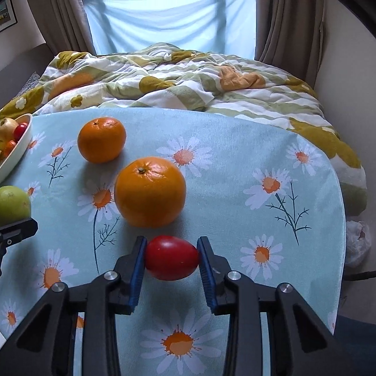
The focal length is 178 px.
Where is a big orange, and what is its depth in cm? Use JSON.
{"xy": [150, 192], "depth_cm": 11.9}
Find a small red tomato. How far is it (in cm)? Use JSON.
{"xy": [171, 258], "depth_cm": 10.2}
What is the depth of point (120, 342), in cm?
10.7
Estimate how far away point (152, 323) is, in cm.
11.5
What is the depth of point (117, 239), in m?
0.153
